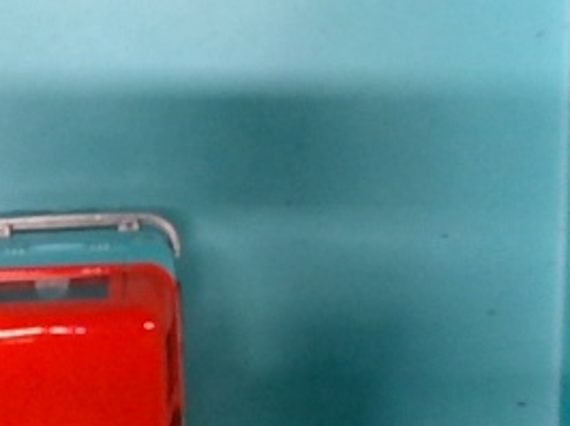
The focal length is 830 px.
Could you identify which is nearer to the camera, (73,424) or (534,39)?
(73,424)

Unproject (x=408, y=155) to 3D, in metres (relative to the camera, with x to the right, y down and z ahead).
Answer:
(0.028, -0.014, 0.204)

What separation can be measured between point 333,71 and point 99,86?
5.5cm

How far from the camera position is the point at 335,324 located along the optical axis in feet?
0.69

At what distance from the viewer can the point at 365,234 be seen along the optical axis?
0.21 m

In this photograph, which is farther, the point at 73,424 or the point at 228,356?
the point at 228,356

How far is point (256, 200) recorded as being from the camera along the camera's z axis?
0.20 m

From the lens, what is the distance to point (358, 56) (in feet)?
0.65

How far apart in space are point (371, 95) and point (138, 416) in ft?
0.30

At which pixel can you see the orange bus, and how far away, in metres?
(58, 388), 0.149 metres

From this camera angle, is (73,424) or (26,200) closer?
(73,424)

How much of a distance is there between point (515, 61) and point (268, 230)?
0.07 m

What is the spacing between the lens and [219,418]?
0.691 ft

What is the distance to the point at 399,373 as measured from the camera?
0.707ft

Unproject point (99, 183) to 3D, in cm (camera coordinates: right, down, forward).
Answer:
(-4.4, -0.7, 19.3)

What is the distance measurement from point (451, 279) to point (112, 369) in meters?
0.10

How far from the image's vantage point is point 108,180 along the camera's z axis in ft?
0.64

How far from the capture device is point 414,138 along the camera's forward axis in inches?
7.99
